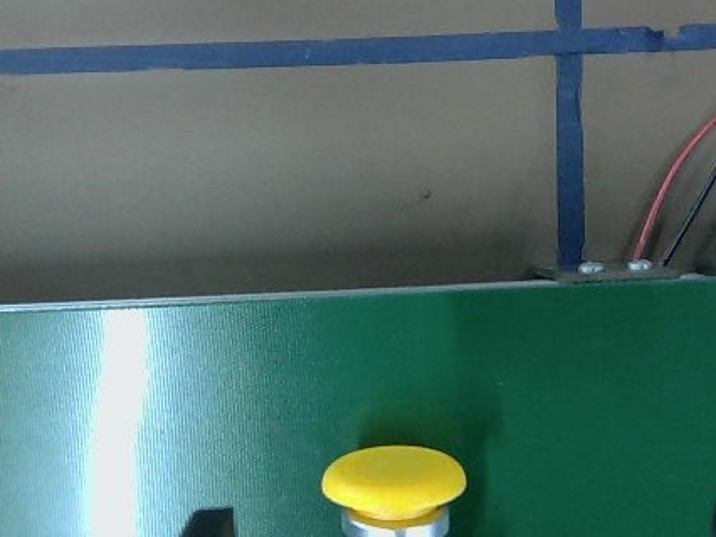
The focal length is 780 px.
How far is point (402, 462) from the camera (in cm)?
22.6
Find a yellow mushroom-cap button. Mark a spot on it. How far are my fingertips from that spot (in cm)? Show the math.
Where the fingertips would meet: at (469, 522), depth ≈ 16.0 cm
Yellow mushroom-cap button: at (392, 483), depth ≈ 21.7 cm
Forward = object depth − fingertip depth = 21.7 − 16.0 = 5.7 cm
Right of the fingertips ≈ -1.7 cm
Down from the fingertips ≈ 1.0 cm
Total distance = √(forward² + right² + down²) = √(5.7² + (-1.7)² + 1.0²) = 6.0 cm
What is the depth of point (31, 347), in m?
0.24
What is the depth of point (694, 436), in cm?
22.9
